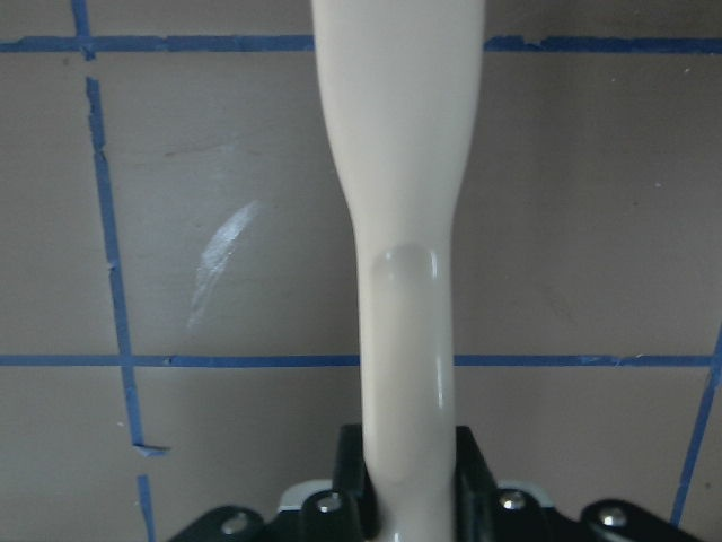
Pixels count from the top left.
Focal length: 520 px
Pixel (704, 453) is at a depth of 46 cm.
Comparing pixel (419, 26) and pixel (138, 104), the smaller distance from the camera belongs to pixel (419, 26).
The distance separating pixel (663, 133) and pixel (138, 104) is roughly 37 cm.
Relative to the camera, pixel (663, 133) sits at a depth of 37 cm.
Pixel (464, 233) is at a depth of 39 cm.
